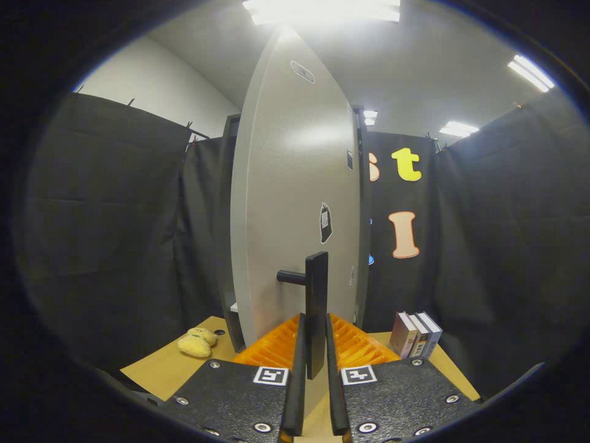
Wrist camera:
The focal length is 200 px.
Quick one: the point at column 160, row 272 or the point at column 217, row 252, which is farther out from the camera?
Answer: The point at column 160, row 272.
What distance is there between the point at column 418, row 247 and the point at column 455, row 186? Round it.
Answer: 46 cm.
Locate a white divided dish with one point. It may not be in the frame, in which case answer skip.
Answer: skip
